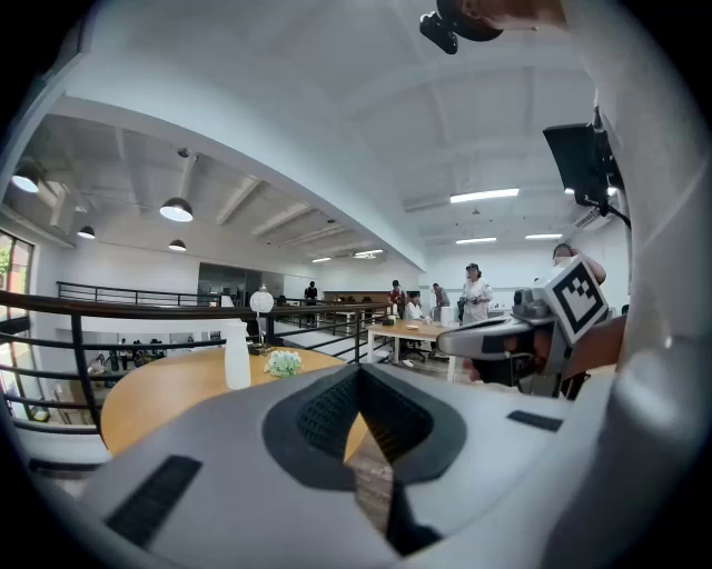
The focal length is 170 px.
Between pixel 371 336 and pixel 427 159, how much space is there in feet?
10.39

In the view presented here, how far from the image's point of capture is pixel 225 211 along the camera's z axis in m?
4.13

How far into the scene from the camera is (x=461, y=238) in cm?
516.8

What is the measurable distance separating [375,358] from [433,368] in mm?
939

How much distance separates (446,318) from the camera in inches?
74.61

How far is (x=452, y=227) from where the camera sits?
15.856 ft

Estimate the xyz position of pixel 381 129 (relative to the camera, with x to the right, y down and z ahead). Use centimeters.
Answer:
(39.0, -239.7, 204.0)

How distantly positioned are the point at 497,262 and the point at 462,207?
276.2 cm

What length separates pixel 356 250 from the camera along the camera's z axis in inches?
250.63

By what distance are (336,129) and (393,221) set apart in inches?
79.77

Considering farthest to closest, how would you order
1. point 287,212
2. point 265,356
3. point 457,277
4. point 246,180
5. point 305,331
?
point 457,277, point 287,212, point 246,180, point 305,331, point 265,356

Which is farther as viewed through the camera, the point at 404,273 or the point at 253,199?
the point at 404,273

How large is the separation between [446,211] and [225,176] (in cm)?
553.7

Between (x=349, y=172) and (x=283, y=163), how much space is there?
113.8 centimetres

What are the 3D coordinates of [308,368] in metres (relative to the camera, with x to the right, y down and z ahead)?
(-0.217, 0.390, 0.715)

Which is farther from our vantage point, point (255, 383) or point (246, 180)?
point (246, 180)

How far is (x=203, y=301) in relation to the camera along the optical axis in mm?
4566

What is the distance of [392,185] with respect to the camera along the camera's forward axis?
11.048ft

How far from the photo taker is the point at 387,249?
11.207ft

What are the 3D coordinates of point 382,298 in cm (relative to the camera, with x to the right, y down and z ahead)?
(100.0, 53.7, 630.4)

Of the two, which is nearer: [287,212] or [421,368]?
[421,368]

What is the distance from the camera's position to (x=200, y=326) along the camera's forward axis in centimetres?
447.6

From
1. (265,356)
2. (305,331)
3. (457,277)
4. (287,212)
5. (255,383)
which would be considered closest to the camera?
(255,383)
